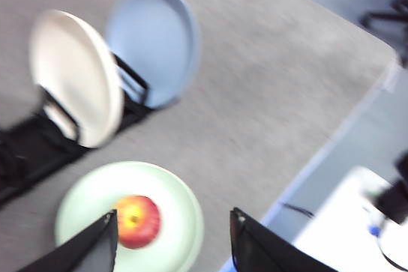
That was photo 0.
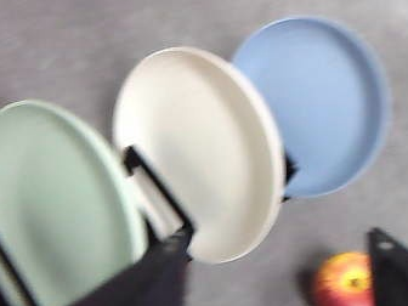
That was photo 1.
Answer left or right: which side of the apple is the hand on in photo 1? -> left
